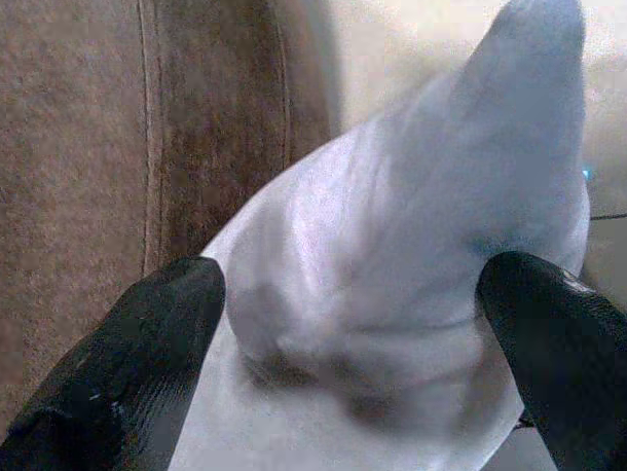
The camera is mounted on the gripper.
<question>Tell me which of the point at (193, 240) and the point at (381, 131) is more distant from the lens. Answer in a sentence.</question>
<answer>Of the point at (193, 240) and the point at (381, 131), the one farther from the camera is the point at (193, 240).</answer>
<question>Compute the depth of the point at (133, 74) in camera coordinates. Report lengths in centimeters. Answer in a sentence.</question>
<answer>The point at (133, 74) lies at roughly 17.1 centimetres from the camera.</answer>
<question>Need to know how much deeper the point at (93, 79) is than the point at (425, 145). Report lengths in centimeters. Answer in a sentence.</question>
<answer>In this image, the point at (93, 79) is behind the point at (425, 145) by roughly 7.3 centimetres.</answer>
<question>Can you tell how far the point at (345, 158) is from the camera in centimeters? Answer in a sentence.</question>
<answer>The depth of the point at (345, 158) is 11.0 centimetres.</answer>
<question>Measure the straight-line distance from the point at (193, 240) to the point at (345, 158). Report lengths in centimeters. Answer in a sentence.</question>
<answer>From the point at (193, 240) to the point at (345, 158) it is 10.6 centimetres.</answer>
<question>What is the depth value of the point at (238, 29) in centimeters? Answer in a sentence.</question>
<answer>The camera is separated from the point at (238, 29) by 23.3 centimetres.</answer>
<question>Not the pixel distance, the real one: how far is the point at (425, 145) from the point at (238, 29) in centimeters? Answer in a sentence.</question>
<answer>The estimated distance from the point at (238, 29) to the point at (425, 145) is 18.3 centimetres.</answer>
